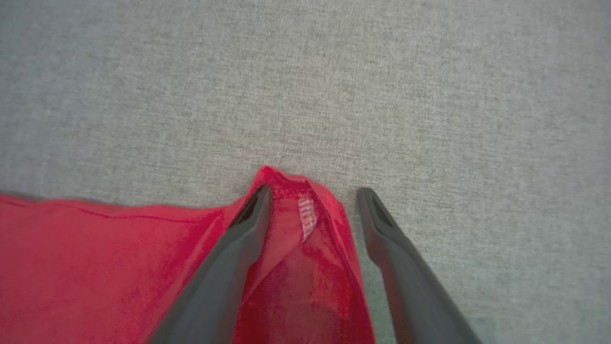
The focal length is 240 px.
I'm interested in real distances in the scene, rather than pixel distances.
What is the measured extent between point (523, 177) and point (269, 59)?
12.0 centimetres

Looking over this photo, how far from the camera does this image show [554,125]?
102 millimetres

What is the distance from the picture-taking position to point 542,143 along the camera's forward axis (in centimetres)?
10.1

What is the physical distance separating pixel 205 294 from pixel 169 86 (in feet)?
0.261

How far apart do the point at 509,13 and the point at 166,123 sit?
0.164 metres

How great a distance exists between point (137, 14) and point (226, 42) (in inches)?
1.66

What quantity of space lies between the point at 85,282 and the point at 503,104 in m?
0.188

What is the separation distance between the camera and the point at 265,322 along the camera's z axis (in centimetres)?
8.9

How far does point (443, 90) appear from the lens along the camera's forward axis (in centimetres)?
10.1

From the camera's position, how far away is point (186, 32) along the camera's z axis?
0.097 metres

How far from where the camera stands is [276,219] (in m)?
0.094

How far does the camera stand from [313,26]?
0.101m

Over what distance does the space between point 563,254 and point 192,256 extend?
0.511 ft

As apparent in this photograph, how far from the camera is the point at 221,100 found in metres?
0.094

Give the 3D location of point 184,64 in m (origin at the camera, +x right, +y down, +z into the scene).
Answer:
(-0.049, -0.044, 0.095)

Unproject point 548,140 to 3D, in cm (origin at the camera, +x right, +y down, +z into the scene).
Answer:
(10.9, -1.4, 10.1)

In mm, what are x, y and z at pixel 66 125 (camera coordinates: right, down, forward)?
(-96, -19, 90)

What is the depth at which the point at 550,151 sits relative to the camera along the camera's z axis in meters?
0.100
